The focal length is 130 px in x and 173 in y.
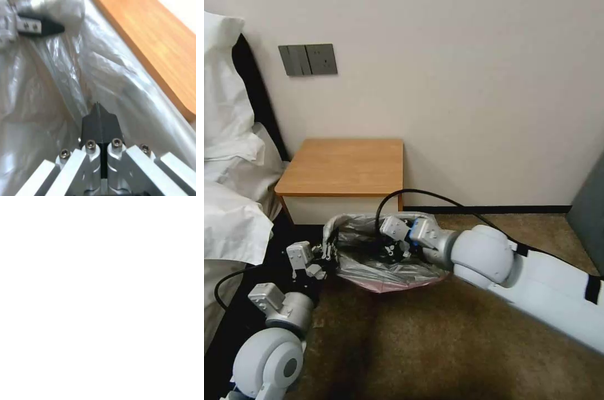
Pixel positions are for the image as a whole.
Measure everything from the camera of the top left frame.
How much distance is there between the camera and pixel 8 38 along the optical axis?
0.142 metres

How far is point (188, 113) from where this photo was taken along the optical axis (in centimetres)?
21.7

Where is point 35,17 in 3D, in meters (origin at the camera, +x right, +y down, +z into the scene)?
(-0.078, -0.076, 0.158)

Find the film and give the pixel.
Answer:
(39, 108)

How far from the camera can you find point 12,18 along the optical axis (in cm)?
14.2

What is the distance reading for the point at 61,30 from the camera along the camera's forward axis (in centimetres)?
18.3

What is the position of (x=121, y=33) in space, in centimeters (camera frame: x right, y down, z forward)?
(4.7, -9.7, 27.0)

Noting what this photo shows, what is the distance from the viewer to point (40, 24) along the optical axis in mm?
162

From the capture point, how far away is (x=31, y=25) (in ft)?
0.512

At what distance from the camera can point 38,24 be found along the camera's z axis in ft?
0.529

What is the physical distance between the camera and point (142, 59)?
0.806 ft
